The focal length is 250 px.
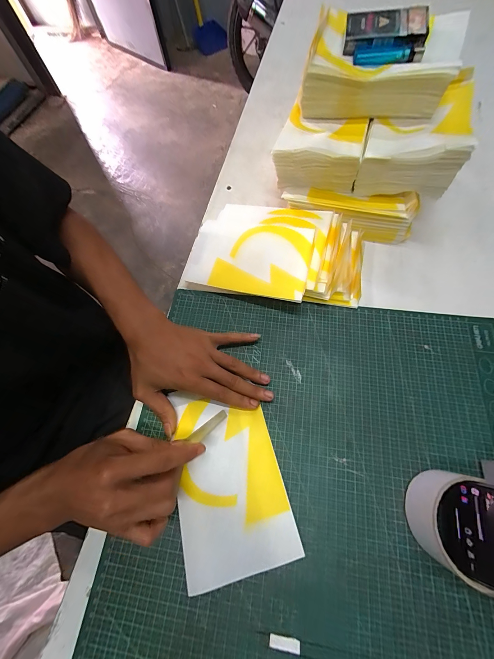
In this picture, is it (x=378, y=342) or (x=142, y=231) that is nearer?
(x=378, y=342)

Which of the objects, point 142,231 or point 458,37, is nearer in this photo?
point 458,37

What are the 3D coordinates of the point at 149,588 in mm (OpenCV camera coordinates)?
(-97, 258, 247)

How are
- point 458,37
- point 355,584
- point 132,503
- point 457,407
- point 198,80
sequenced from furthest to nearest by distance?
1. point 198,80
2. point 458,37
3. point 457,407
4. point 355,584
5. point 132,503

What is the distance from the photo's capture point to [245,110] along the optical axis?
57.2 cm

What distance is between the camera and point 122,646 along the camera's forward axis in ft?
0.759

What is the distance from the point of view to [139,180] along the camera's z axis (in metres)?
1.562

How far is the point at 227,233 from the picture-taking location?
0.376 metres

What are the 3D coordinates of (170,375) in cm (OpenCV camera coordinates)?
(-8.9, 5.2, 28.5)

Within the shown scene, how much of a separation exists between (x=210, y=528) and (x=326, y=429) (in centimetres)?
16.2

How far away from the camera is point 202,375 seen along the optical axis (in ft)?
0.969

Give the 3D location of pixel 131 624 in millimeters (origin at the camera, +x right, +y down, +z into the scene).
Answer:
(-111, 283, 237)

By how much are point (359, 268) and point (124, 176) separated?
5.825 feet

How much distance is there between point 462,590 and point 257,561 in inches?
7.82

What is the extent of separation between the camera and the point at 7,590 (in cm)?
78.5

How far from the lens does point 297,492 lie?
0.271 meters

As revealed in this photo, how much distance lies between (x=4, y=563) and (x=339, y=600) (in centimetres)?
115.3

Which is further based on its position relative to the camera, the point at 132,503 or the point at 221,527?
the point at 221,527

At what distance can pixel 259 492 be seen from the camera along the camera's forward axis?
262 mm

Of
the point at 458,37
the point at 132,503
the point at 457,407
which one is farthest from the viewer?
the point at 458,37

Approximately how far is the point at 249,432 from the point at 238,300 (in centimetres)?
18.0

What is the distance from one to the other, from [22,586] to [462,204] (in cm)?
153.2

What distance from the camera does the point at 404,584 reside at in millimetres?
239
